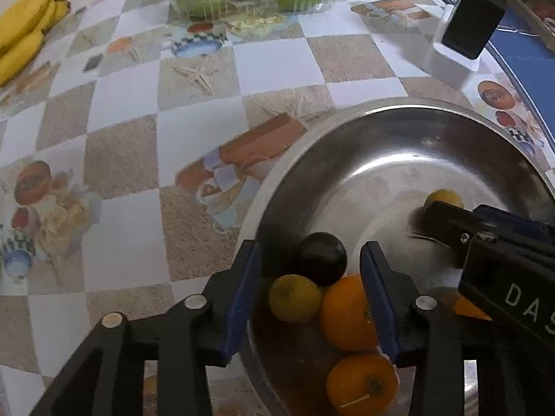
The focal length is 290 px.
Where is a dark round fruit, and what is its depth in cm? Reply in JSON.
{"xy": [321, 255], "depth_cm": 14.3}
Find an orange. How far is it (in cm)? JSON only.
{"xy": [363, 382], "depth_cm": 10.8}
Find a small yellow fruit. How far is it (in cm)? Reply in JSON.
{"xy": [293, 295], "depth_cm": 12.8}
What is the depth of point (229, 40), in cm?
23.7
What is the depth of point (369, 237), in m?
0.171
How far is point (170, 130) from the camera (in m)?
0.191
